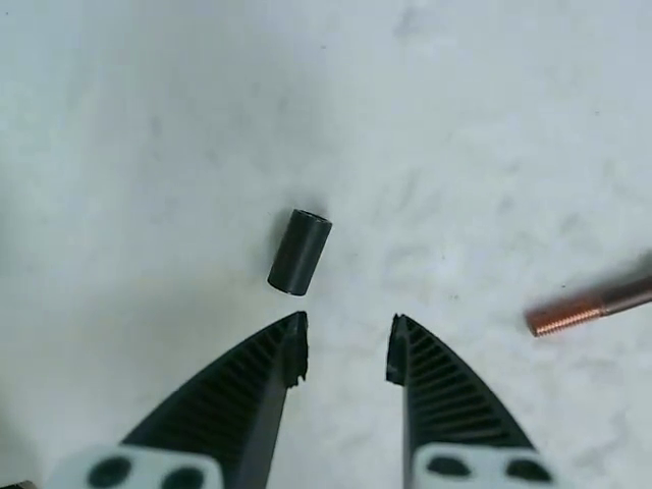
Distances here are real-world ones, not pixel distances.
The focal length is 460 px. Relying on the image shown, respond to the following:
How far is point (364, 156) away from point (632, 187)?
0.108 m

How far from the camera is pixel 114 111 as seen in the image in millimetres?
204

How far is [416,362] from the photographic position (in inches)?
4.25

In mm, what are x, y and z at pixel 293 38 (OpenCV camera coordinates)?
(-17, -86, 193)

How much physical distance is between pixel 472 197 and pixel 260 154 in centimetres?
9.2

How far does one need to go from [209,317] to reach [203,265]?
0.95 inches

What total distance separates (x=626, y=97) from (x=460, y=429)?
0.161 meters

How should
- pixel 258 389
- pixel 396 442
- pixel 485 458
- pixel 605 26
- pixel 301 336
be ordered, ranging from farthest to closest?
pixel 396 442, pixel 605 26, pixel 301 336, pixel 258 389, pixel 485 458

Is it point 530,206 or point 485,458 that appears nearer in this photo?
point 485,458

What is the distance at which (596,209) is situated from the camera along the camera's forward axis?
0.187m

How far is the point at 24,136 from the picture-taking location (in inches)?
8.27

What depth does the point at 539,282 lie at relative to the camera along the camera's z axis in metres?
0.192

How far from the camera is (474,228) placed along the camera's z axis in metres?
0.193

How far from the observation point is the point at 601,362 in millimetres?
193

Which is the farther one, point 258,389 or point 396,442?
point 396,442

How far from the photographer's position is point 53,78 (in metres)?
0.206

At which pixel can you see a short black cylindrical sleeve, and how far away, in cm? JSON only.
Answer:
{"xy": [301, 251], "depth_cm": 18.8}

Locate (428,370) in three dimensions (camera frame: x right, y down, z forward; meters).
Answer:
(0.021, 0.028, 0.104)
